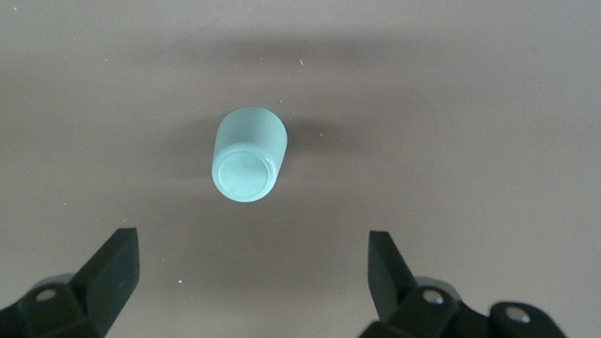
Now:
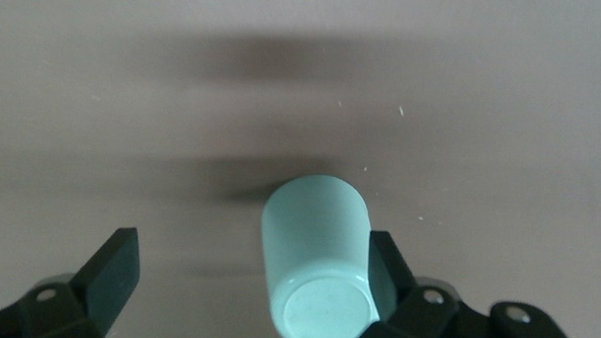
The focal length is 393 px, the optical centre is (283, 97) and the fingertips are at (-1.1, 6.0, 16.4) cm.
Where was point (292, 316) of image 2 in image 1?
[223, 176]
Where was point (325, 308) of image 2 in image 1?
[242, 171]
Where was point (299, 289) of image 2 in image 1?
[227, 160]
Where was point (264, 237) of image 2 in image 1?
[215, 143]
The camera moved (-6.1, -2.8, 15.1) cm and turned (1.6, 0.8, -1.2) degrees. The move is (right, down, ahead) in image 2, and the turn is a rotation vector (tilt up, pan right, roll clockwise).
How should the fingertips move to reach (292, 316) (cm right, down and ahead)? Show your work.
Match in image 1: (223, 176)
Lens distortion: small
With the camera's turn undone = (223, 176) rotated by (-1.6, -0.8, 1.2) degrees = (215, 186)
Shift in y = 186 - 316 = -130 px
Pixels from centre = 186 - 97 = 89 px
Depth = (focal length * move down - pixels from centre * move ahead) / shift = (393 * (-2.8) - 89 * 15.1) / (-130) = (-1100.4 - 1343.9) / (-130) = -2444.3 / (-130) = 18.8 cm
Right of the camera = (x - centre x) * depth / focal length = (292 - 283) * 18.8 / 393 = 0.4 cm
Down from the camera = (y - centre y) * depth / focal length = (316 - 97) * 18.8 / 393 = 10.5 cm
From the fingertips = (right, down, depth) - fingertips = (0.4, 10.5, 18.8) - (-1.1, 6.0, 16.4) = (1.5, 4.5, 2.4) cm
Would closing now pinch that exact spot? no
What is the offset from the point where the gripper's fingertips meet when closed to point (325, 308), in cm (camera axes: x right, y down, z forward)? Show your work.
Match in image 1: (242, 171)
Lens distortion: small
With the camera's turn undone = (242, 171) rotated by (-1.6, -0.8, 1.2) degrees = (235, 182)
Shift in y = 182 - 308 = -126 px
Pixels from centre = 182 - 97 = 85 px
Depth = (focal length * move down - pixels from centre * move ahead) / shift = (393 * (-2.8) - 85 * 15.1) / (-126) = (-1100.4 - 1283.5) / (-126) = -2383.9 / (-126) = 18.9 cm
Right of the camera = (x - centre x) * depth / focal length = (325 - 283) * 18.9 / 393 = 2.0 cm
Down from the camera = (y - centre y) * depth / focal length = (308 - 97) * 18.9 / 393 = 10.1 cm
From the fingertips = (right, down, depth) - fingertips = (2.0, 10.1, 18.9) - (-1.1, 6.0, 16.4) = (3.1, 4.1, 2.5) cm
Would closing now pinch that exact spot? no
